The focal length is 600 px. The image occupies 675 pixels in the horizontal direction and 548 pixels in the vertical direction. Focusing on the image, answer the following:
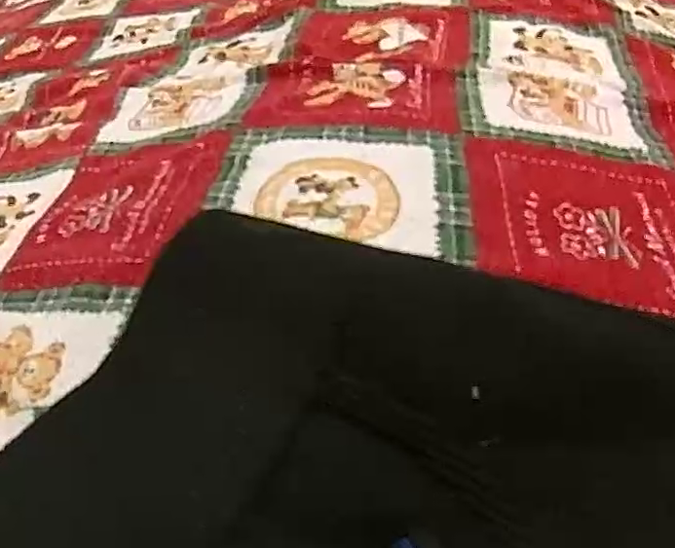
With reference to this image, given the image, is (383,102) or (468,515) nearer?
(468,515)

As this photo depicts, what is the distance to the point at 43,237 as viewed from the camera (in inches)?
8.85

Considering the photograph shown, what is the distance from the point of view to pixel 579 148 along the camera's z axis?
0.23 meters

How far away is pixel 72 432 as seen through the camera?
116mm

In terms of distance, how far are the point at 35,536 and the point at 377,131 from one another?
19.8 cm

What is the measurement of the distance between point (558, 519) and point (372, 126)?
0.587 ft

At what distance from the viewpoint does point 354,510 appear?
108 mm

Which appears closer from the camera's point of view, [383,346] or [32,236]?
[383,346]

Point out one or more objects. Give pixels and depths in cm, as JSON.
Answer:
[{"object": "bedspread", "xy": [566, 103], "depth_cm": 25.6}, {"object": "pants", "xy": [371, 493], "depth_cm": 11.1}]

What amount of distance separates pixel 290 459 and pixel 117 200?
0.523 ft

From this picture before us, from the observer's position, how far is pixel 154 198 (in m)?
0.23

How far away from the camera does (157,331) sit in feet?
0.45

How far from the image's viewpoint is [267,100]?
28.0cm

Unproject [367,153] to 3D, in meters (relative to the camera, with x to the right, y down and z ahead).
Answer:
(0.013, -0.047, 0.232)

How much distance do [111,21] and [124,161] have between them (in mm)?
265

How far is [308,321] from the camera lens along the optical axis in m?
0.13

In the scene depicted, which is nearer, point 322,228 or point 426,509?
point 426,509

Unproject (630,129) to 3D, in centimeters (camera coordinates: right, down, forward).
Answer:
(13.4, -6.7, 23.9)
